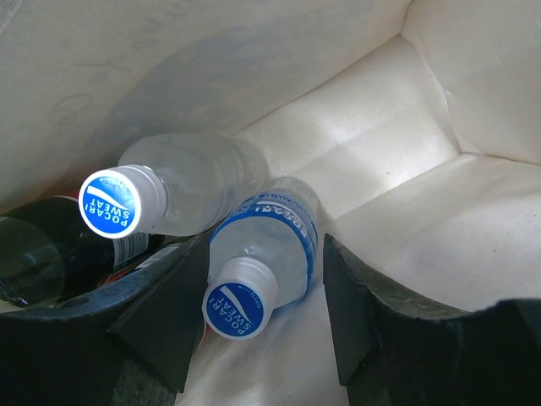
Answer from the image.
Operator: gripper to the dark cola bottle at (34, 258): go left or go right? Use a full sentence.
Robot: Relative to the end effector, the dark cola bottle at (34, 258) falls on the left.
